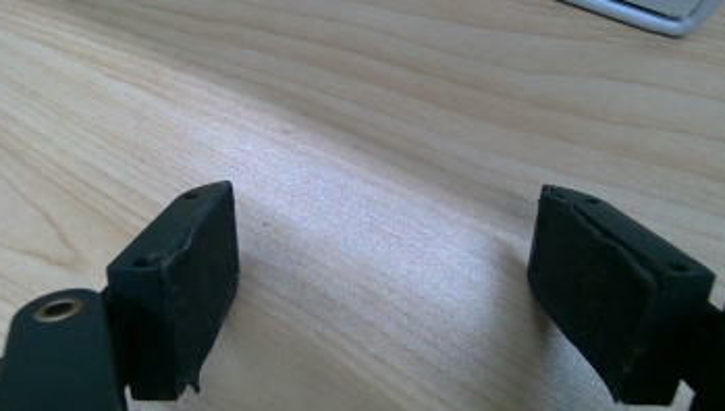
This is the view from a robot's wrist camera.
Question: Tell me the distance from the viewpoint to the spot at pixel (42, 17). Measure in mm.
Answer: ~141 millimeters

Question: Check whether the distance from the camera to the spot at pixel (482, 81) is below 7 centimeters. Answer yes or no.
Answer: no

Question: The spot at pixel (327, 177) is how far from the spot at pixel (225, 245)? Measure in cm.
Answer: ~4.0 centimeters

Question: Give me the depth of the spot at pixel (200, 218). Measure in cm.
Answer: ~7.4 centimeters

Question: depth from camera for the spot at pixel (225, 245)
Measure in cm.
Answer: ~8.4 centimeters

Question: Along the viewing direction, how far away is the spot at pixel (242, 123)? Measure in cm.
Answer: ~12.4 centimeters

